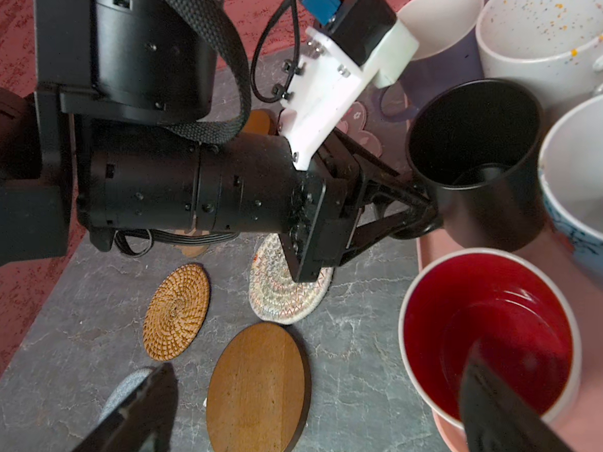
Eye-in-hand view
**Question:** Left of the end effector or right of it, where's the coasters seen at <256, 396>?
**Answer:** left

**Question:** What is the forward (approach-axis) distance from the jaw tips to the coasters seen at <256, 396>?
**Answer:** around 5.2 in

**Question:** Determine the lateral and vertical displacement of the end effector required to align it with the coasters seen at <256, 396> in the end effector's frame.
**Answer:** 1.9 in to the left; 7.9 in down

